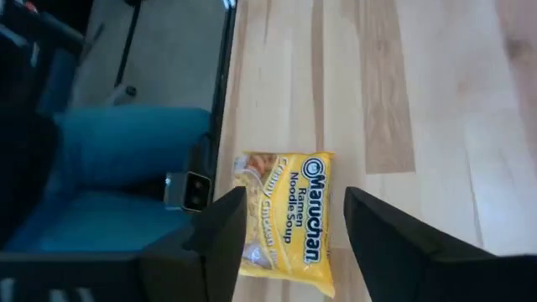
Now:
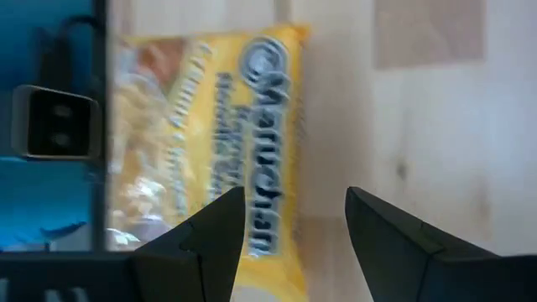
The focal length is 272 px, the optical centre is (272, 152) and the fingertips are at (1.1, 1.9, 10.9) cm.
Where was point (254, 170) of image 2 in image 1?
[308, 219]
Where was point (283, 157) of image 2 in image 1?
[323, 213]
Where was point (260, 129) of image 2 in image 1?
[312, 199]
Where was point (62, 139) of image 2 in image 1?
[196, 200]
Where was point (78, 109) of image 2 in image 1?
[204, 184]
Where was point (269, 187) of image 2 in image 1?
[316, 227]
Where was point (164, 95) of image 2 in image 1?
[262, 180]
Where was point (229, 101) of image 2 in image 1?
[297, 185]
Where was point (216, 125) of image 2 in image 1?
[290, 197]
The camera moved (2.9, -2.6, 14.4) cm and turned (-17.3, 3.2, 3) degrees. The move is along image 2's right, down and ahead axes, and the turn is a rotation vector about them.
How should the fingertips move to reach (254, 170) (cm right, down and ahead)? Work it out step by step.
Match in image 1: (308, 219)
Lens distortion: small
With the camera's turn undone = (308, 219) rotated by (17.3, -3.2, -3) degrees = (293, 134)
Shift in x = 293 - 254 = 39 px
Pixels from centre = 293 - 272 = 21 px
Depth = (focal length * move right - pixels from centre * move ahead) / shift = (272 * 2.9 - 21 * 14.4) / 39 = (788.8 - 302.4) / 39 = 486.4 / 39 = 12.5 cm
Right of the camera = (x - centre x) * depth / focal length = (254 - 272) * 12.5 / 272 = -0.8 cm
Down from the camera = (y - centre y) * depth / focal length = (170 - 152) * 12.5 / 272 = 0.8 cm
Offset = (right, down, depth) - fingertips = (-0.8, 0.8, 12.5) - (1.1, 1.9, 10.9) = (-1.9, -1.1, 1.6) cm
Would closing now pinch that exact spot? no
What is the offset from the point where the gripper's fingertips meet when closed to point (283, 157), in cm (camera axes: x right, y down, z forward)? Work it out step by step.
Match in image 1: (323, 213)
Lens distortion: small
With the camera's turn undone = (323, 213) rotated by (17.3, -3.2, -3) degrees = (307, 127)
Shift in y = 127 - 157 = -30 px
Pixels from centre = 127 - 152 = -25 px
Depth = (focal length * move down - pixels from centre * move ahead) / shift = (272 * (-2.6) - (-25) * 14.4) / (-30) = (-707.2 - (-360)) / (-30) = -347.2 / (-30) = 11.6 cm
Right of the camera = (x - centre x) * depth / focal length = (283 - 272) * 11.6 / 272 = 0.5 cm
Down from the camera = (y - centre y) * depth / focal length = (157 - 152) * 11.6 / 272 = 0.2 cm
Offset = (right, down, depth) - fingertips = (0.5, 0.2, 11.6) - (1.1, 1.9, 10.9) = (-0.6, -1.7, 0.7) cm
Would closing now pinch that exact spot? maybe
